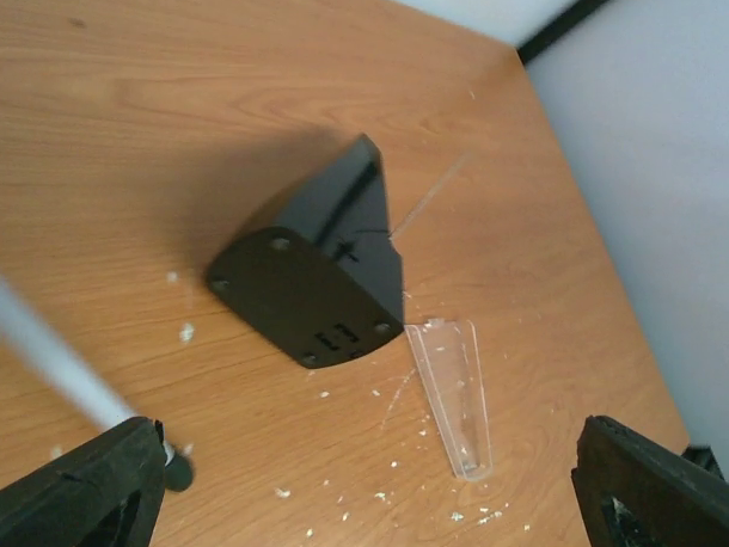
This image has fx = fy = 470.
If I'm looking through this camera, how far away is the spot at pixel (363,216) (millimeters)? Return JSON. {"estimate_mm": 320}
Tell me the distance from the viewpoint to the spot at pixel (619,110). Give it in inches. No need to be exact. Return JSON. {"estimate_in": 30}
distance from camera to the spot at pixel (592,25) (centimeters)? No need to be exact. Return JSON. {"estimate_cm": 77}
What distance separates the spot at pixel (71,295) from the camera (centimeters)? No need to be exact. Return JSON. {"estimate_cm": 27}
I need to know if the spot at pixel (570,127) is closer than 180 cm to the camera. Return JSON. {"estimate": true}
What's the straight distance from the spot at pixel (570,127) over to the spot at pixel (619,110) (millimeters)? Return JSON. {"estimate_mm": 80}
